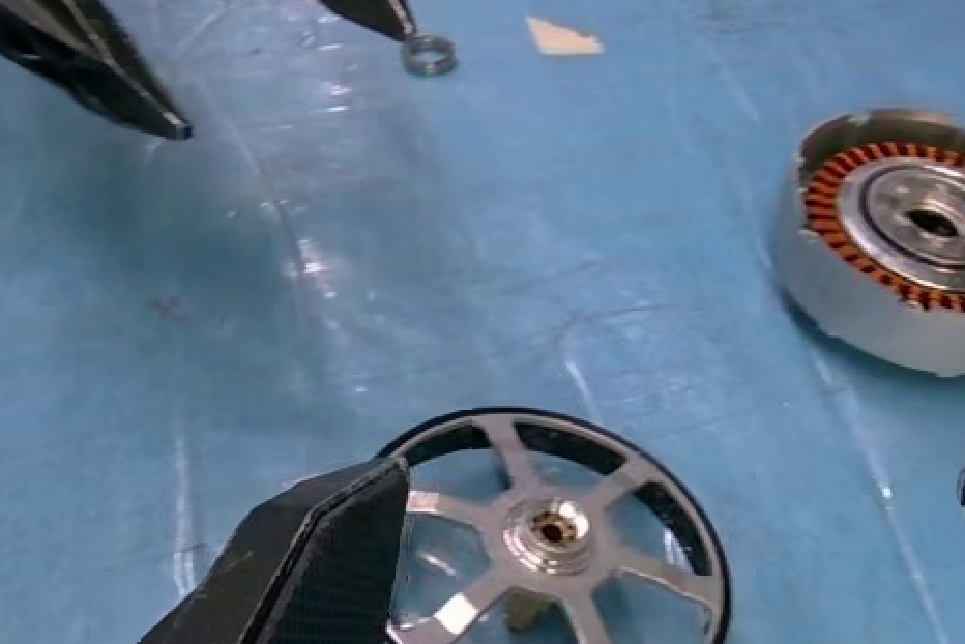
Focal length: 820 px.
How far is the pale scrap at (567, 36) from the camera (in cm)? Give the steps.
True span ≈ 2.6 cm
Edge pixels: (531, 36), (593, 36)
Span in pixels = 593 - 531 = 62 px
Distance from the camera = focal length × true span / span in pixels = 820 × 2.6 / 62 = 34.4 cm
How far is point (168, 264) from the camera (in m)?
0.237
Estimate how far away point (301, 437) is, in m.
0.208
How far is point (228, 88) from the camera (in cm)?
28.9
